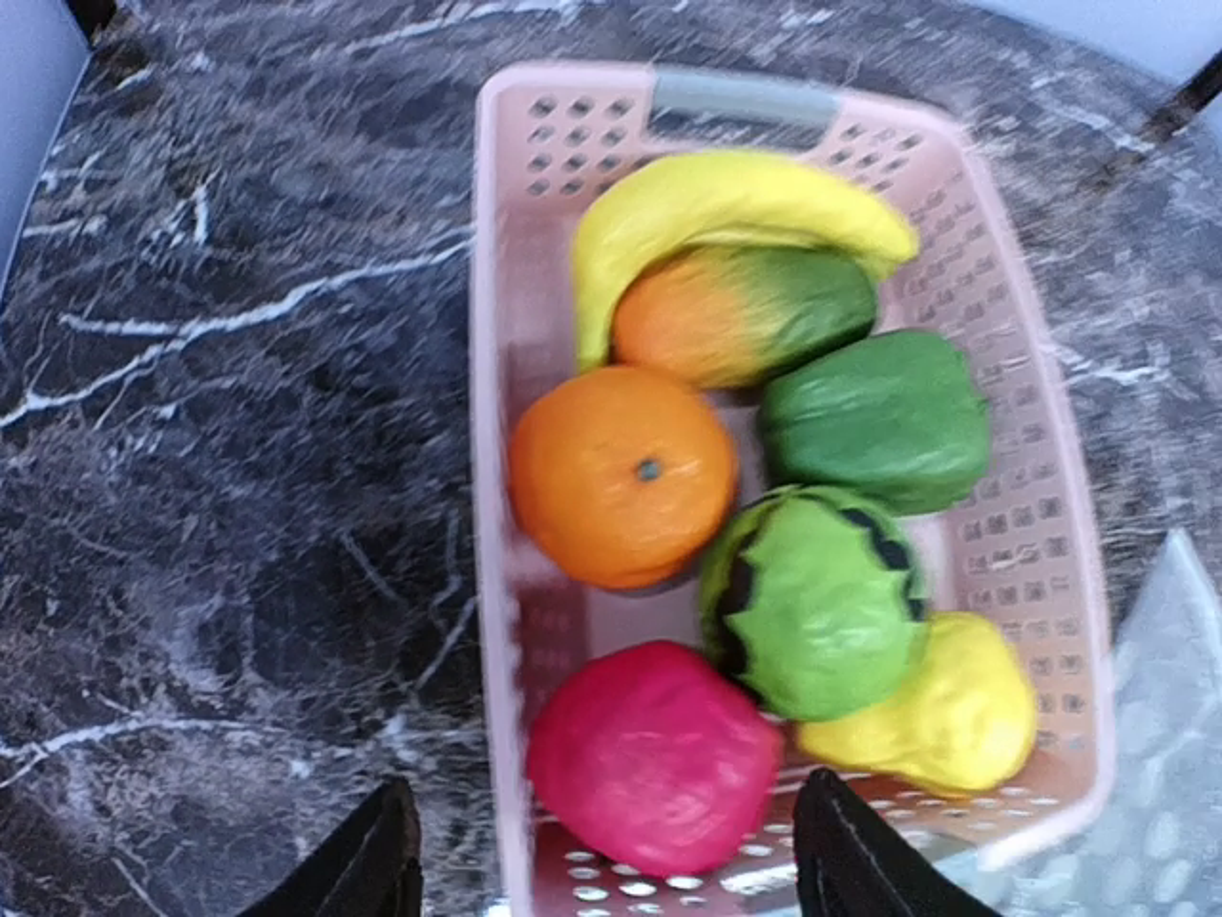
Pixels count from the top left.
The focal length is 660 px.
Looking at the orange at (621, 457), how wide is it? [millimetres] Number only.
70

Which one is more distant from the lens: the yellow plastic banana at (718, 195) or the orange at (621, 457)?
yellow plastic banana

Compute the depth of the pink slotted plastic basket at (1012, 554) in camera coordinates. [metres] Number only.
0.223

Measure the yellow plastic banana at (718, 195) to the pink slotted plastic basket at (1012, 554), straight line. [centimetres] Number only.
18.1

